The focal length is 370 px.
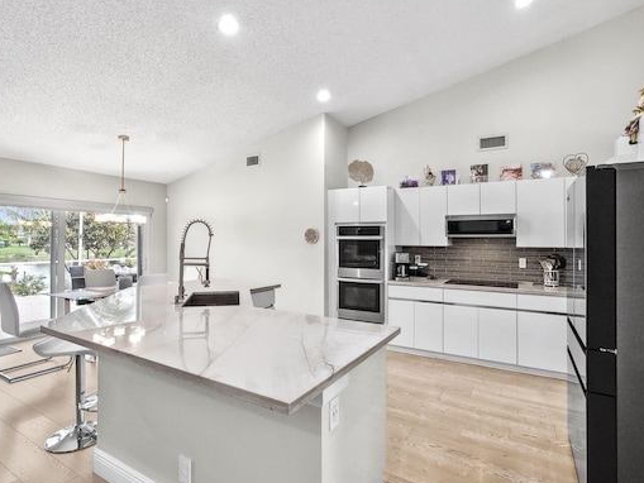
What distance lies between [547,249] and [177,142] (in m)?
4.75

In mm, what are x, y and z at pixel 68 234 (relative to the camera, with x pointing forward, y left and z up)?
(5395, 3663, 97)

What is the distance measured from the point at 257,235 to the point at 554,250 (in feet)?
12.5

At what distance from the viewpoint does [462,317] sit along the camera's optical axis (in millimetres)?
3968

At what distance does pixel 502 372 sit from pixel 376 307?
151 centimetres

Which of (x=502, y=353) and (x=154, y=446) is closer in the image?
(x=154, y=446)

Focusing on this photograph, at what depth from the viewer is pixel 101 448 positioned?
2060 millimetres

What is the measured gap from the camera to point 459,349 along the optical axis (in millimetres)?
3988

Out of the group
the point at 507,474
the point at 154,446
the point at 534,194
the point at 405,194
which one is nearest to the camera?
the point at 154,446

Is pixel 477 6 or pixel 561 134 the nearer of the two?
pixel 477 6

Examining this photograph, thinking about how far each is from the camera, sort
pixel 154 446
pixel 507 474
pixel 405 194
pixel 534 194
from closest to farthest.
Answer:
pixel 154 446 < pixel 507 474 < pixel 534 194 < pixel 405 194

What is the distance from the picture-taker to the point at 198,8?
9.36ft

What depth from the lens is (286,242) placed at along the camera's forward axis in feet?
16.9

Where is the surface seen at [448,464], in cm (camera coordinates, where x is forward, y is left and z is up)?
(219, -76, -135)

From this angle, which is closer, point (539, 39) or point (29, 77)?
point (29, 77)

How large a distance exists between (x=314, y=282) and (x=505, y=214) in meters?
2.44

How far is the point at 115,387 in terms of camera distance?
1.94m

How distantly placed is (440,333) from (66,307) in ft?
16.5

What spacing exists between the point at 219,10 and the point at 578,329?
3316 mm

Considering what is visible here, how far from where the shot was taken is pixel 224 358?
135 centimetres

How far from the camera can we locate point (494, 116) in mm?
4426

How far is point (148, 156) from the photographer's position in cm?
526

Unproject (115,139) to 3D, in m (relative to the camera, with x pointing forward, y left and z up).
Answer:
(4.60, 2.54, 1.25)
